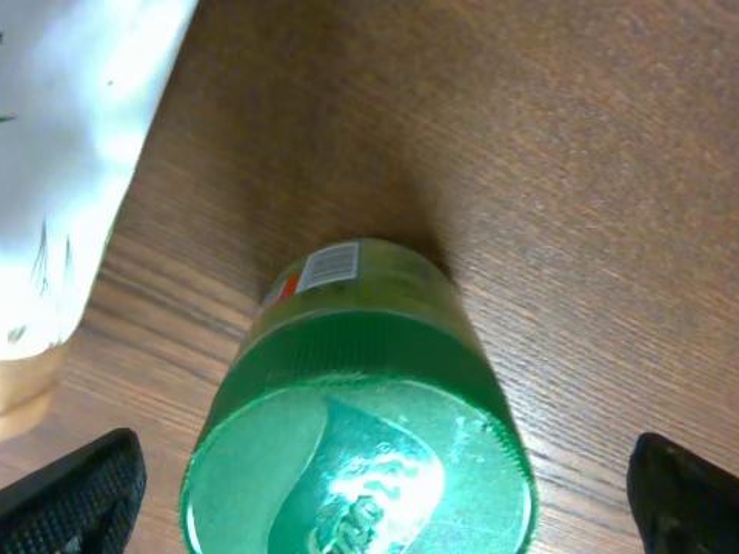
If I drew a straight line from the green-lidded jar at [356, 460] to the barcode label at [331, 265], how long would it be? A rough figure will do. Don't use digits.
two inches
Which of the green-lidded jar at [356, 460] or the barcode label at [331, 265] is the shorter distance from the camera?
the green-lidded jar
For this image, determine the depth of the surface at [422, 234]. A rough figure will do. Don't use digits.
six inches
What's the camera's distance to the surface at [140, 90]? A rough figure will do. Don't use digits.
five inches
